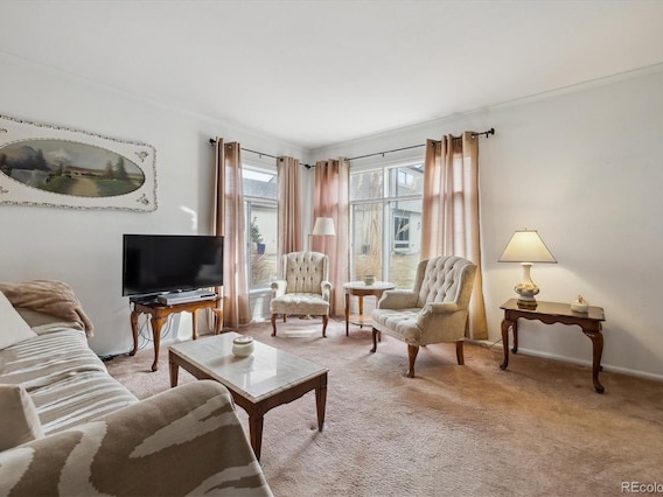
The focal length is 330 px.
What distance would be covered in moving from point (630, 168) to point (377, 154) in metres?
2.61

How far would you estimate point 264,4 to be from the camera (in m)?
2.06

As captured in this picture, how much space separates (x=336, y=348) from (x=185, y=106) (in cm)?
308

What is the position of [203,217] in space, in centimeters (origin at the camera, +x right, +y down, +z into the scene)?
(-153, -37, 393)

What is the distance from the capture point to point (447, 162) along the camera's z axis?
3.79 m

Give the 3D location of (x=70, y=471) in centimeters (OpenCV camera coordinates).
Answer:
(-44, 37, 55)

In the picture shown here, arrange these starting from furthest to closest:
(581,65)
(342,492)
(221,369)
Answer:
(581,65) > (221,369) > (342,492)

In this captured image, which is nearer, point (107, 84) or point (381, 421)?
point (381, 421)

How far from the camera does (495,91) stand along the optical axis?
326cm

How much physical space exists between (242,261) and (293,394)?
2.65m

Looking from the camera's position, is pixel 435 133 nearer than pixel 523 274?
No

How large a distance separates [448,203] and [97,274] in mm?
3692

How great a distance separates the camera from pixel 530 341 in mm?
3421

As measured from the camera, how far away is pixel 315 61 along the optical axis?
2699 millimetres

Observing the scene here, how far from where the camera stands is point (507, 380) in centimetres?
275

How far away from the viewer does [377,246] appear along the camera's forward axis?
15.7 ft

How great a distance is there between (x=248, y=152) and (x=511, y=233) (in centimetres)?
331

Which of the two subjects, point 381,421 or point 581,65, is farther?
point 581,65

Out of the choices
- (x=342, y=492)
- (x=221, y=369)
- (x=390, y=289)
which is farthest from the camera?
(x=390, y=289)

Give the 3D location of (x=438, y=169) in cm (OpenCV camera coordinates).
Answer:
(125, -93, 393)

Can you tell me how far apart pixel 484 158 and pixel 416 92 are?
108 cm

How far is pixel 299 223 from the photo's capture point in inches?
195

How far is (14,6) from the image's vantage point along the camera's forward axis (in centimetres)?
204
